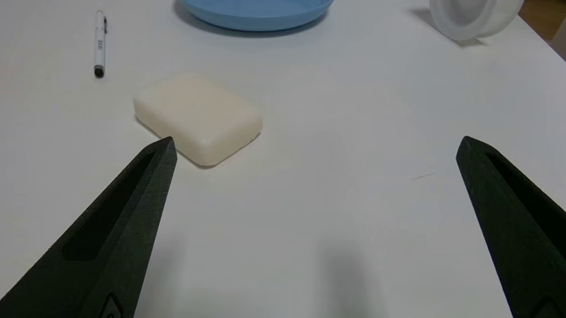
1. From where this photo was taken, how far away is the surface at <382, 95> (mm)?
around 347mm
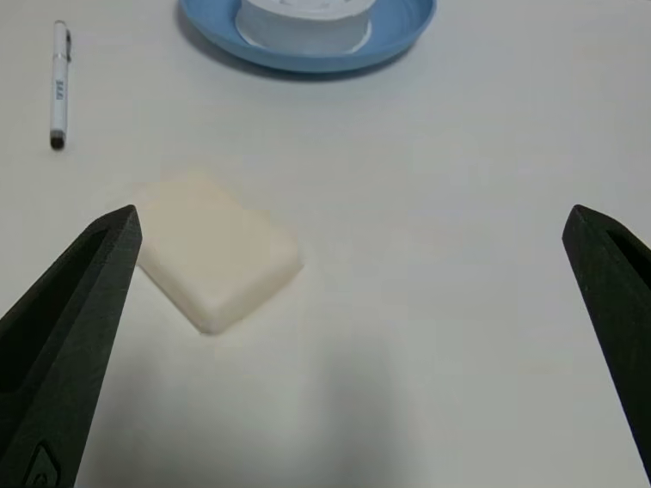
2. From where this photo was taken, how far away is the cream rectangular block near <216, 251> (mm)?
around 260mm
